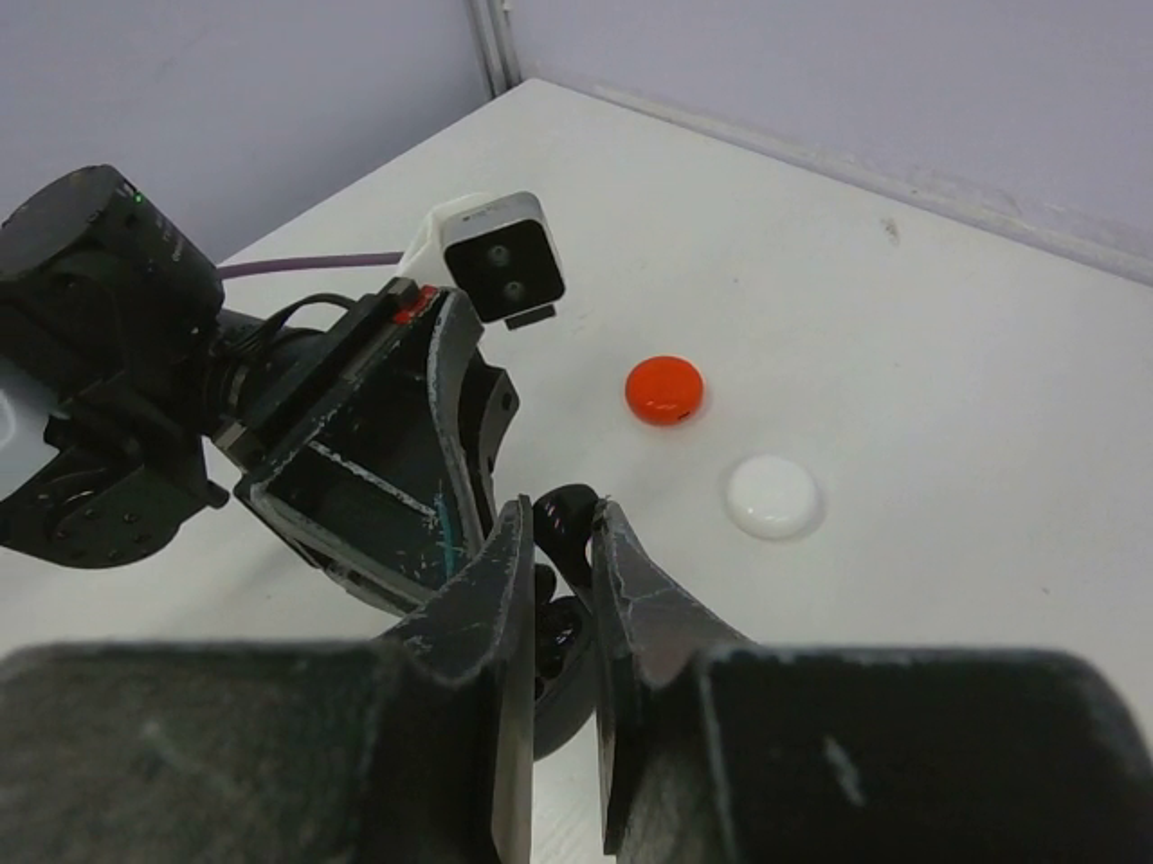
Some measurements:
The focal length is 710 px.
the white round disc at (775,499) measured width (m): 0.05
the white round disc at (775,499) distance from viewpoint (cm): 37
